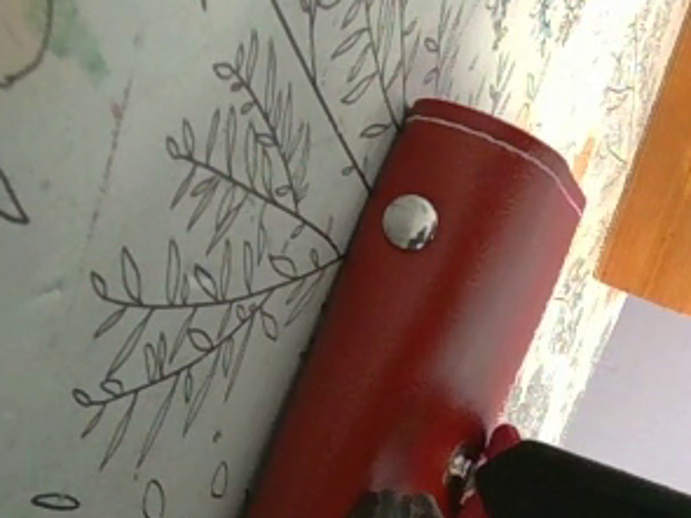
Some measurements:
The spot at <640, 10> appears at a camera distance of 0.27 m.
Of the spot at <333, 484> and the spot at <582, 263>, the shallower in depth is the spot at <333, 484>.
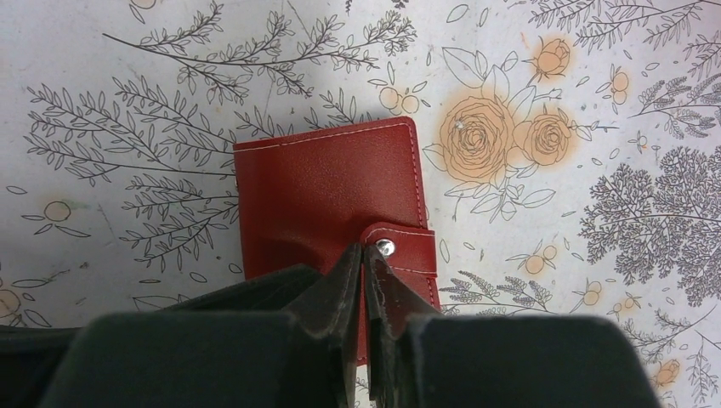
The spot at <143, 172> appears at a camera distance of 0.14 m.
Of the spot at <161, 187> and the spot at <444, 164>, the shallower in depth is the spot at <161, 187>.
